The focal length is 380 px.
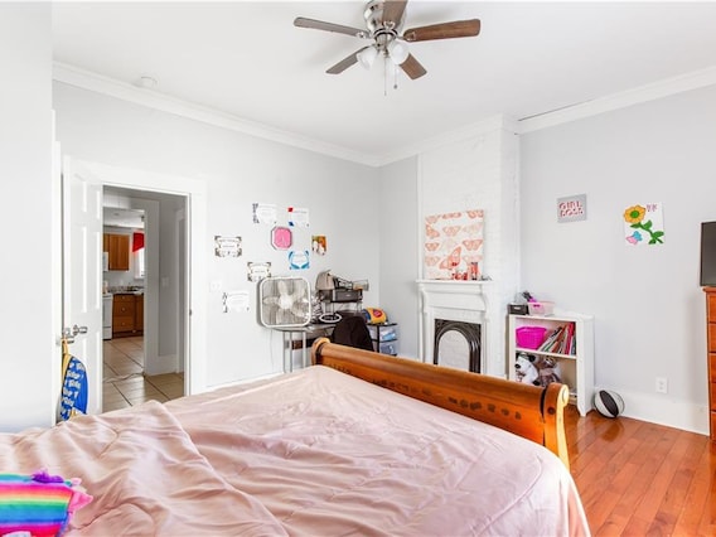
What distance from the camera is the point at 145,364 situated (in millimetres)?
4511

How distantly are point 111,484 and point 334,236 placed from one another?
353cm

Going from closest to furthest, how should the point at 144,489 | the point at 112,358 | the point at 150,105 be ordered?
the point at 144,489 < the point at 150,105 < the point at 112,358

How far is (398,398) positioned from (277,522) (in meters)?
0.86

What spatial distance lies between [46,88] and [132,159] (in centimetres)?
142

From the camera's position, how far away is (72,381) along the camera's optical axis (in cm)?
215

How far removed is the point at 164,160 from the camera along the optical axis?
125 inches

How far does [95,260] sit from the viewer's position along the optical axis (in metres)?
2.63

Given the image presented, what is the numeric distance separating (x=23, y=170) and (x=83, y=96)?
1.59 metres

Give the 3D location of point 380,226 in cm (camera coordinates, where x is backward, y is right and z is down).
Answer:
(-482, 28, -53)

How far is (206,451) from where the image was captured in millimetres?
1182

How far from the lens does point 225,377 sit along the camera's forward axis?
3.49 metres

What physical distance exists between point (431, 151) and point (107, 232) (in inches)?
281

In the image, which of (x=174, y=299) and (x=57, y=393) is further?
(x=174, y=299)

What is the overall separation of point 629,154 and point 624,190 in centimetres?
29

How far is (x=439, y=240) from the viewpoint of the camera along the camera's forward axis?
13.5ft

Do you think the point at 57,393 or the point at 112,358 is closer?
the point at 57,393

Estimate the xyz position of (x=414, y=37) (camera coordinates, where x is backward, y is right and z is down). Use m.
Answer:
(-2.02, 0.30, -1.23)

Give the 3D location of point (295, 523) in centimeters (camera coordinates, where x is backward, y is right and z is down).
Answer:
(-84, -14, 56)

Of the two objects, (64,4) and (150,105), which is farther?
(150,105)

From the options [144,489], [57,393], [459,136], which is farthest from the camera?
[459,136]

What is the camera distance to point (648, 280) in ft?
9.68

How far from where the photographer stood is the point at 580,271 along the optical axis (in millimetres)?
3306
